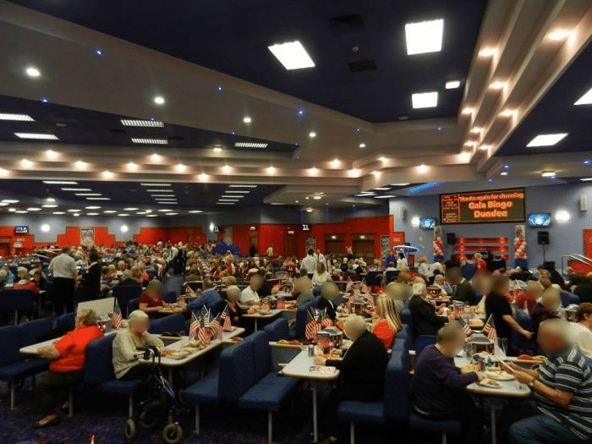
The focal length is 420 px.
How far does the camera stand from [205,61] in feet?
19.7

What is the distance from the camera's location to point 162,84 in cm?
612

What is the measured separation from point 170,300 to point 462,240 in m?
11.5

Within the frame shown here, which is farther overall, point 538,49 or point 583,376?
point 538,49

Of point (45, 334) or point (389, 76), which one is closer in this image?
point (45, 334)

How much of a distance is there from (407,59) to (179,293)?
877cm

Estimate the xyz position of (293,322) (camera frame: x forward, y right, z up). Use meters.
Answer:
(7.21, -0.05, -1.72)

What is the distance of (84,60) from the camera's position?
521 cm

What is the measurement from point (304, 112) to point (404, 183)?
6212 millimetres

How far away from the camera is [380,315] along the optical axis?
5051mm

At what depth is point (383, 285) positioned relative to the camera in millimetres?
10695

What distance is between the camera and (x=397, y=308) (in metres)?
6.40

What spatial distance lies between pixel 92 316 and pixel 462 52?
19.1 ft

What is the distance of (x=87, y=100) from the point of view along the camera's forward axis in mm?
6668

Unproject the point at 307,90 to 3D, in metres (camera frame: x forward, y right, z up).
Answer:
(7.30, 0.20, 2.27)

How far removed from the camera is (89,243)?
1241 inches

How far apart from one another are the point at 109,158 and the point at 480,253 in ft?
40.8

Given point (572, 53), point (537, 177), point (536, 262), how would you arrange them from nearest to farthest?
point (572, 53), point (537, 177), point (536, 262)

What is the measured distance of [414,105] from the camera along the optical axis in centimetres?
839

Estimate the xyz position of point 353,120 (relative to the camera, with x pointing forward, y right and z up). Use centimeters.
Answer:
(928, 127, 223)

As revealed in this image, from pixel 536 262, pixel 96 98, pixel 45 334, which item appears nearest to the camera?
pixel 45 334

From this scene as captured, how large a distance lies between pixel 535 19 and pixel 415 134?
5771 millimetres

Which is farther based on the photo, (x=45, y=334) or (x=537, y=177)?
(x=537, y=177)
